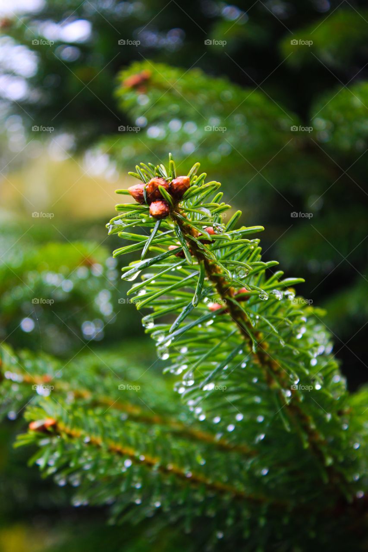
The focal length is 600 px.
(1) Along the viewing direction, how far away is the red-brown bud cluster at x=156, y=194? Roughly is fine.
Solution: Roughly 17 centimetres
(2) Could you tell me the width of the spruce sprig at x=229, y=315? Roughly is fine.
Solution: Roughly 5 centimetres
